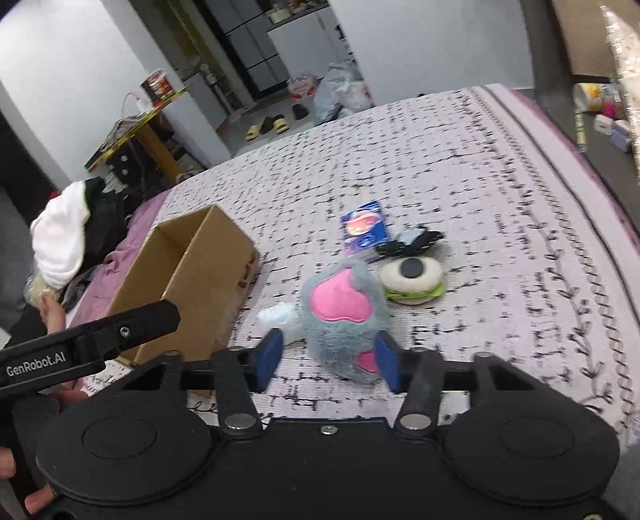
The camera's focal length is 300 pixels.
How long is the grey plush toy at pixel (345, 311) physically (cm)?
~10.0 centimetres.
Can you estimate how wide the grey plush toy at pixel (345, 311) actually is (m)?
~0.066 metres.
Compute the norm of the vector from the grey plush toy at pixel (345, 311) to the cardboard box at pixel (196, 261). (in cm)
~17.1 centimetres.
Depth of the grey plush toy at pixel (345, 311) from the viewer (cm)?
~22.1 centimetres.
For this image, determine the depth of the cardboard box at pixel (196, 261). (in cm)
~29.2 centimetres.
